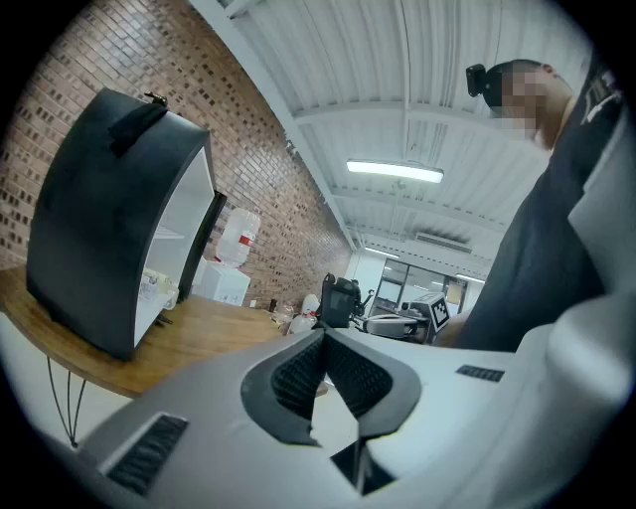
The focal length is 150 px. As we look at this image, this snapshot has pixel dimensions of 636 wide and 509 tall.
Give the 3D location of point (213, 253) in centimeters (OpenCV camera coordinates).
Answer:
(-103.5, 1.0, 126.8)

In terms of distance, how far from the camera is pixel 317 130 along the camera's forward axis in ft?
6.123

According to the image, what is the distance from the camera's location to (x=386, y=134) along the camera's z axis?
155.0cm

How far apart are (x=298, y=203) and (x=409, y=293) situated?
457.4cm

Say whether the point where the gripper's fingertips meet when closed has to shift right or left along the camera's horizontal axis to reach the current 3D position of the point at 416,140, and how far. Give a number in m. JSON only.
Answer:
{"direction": "right", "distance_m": 1.194}

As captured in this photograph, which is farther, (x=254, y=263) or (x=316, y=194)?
(x=316, y=194)

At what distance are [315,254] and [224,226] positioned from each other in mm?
2101

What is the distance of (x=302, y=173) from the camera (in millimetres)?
2099

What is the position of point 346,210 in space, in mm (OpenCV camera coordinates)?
(693, -1125, 3920)

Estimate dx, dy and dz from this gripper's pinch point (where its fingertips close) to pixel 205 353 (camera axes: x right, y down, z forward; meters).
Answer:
(-0.344, 0.243, 0.213)

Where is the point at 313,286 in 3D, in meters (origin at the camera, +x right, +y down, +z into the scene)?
(-0.167, 0.833, 3.516)

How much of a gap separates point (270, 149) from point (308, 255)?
6.442 ft

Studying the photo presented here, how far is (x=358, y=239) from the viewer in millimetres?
4781

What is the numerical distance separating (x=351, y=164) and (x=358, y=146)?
456 millimetres

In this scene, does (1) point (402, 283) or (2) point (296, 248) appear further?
(1) point (402, 283)

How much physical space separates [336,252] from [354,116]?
3.333m

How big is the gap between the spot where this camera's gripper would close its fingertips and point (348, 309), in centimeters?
193.1

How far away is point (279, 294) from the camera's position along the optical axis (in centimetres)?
240.3

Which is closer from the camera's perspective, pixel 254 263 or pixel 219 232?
pixel 219 232

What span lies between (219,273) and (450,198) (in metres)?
3.266

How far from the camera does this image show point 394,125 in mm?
1380

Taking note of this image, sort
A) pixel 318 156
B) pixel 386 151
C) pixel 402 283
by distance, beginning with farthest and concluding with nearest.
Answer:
pixel 402 283 > pixel 318 156 > pixel 386 151

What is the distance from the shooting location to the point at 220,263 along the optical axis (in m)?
1.043

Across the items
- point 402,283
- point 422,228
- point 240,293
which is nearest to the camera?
point 240,293

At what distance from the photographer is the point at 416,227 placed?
327.9cm

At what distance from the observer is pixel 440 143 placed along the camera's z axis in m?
1.286

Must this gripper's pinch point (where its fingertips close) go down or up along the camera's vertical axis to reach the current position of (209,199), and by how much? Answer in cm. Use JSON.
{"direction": "up", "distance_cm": 27.3}
